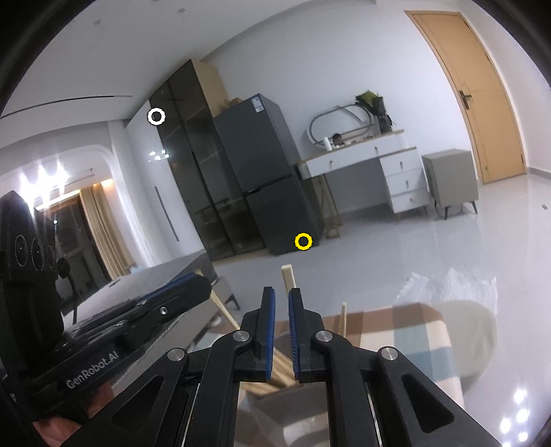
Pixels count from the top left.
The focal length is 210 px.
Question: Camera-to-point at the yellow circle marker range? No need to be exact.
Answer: about 1.8 meters

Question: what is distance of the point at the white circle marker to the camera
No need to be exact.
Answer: about 1.9 meters

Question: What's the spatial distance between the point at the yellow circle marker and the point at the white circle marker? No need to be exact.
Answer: about 2.2 meters

